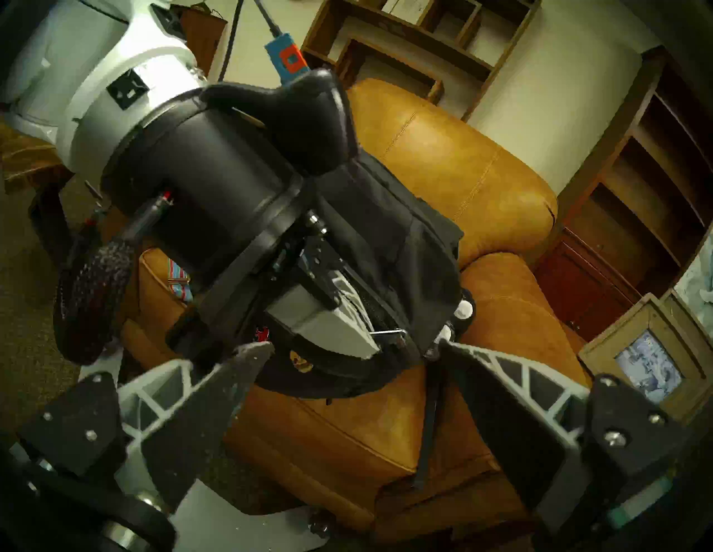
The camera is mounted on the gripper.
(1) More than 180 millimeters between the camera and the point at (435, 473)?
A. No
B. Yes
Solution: B
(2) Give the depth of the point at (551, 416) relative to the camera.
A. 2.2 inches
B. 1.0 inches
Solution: A
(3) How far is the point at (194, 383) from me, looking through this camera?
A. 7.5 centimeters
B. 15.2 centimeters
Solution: A
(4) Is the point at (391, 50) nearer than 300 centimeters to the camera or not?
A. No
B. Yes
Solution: B
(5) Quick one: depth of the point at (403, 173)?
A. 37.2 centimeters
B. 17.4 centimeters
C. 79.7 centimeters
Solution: C
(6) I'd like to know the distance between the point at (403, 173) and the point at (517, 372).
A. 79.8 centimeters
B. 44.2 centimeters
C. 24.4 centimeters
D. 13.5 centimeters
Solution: A
